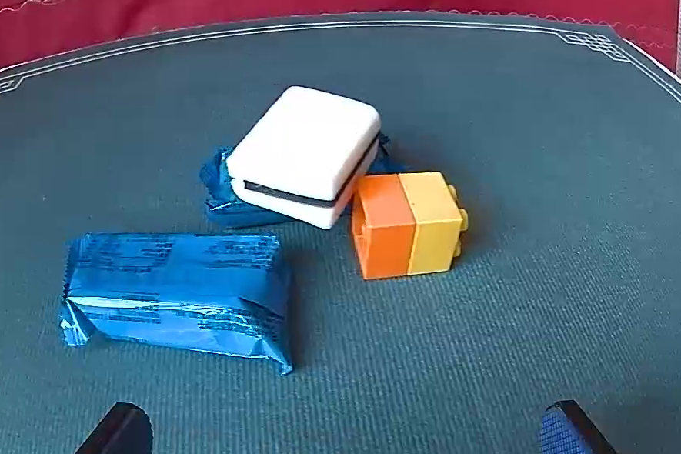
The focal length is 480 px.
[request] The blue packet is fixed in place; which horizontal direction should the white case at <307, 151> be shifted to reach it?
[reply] left
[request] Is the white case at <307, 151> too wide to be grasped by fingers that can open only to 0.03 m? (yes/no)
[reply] yes
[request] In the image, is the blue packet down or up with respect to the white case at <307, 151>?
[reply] down
